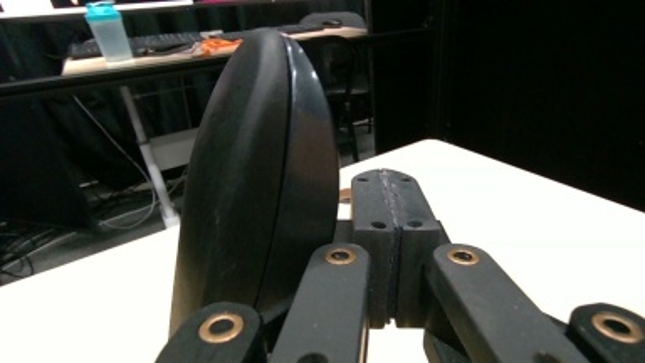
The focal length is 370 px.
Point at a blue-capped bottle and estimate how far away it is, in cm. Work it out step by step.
Pixel: (106, 32)
Endpoints: (95, 36), (124, 27)
Size in pixels = sqrt((124 - 95)^2 + (36 - 27)^2) = 30 px
Real size ≈ 8.5 cm
Depth = focal length * real size / size in pixels = 370 * 8.5 / 30 = 104.8 cm
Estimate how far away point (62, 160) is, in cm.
126.6
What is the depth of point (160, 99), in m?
1.759
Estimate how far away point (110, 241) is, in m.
1.548
